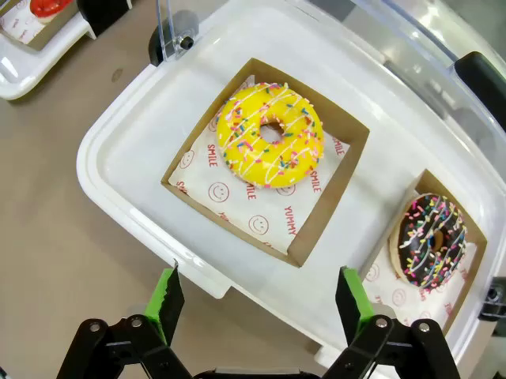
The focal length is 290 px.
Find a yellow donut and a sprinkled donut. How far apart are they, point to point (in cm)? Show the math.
Yellow donut: pixel (274, 165), depth ~ 22.1 cm
Sprinkled donut: pixel (428, 241), depth ~ 22.7 cm
Offset in the image plane ~ 15.9 cm
Depth offset = 22.7 - 22.1 = 0.6 cm
Distance = sqrt(offset in the image plane**2 + depth offset**2) = sqrt(15.9**2 + 0.6**2) = 15.9 cm
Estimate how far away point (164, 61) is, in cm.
23.5
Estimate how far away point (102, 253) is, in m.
0.230
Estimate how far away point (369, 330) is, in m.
0.086
